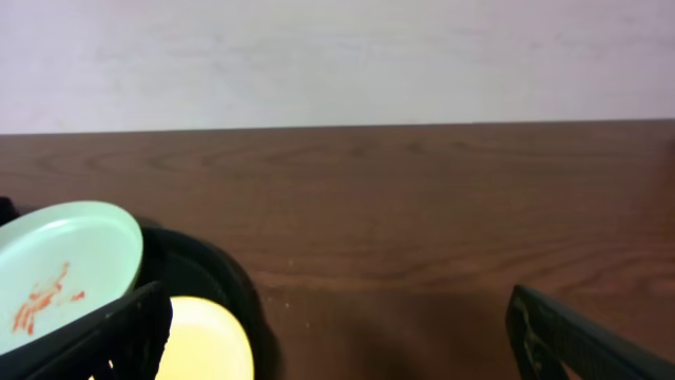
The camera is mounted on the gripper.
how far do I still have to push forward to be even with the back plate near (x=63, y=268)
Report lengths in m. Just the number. 0.21
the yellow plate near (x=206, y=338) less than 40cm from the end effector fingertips yes
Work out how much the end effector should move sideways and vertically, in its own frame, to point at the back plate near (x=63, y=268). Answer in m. left 0.28, down 0.15
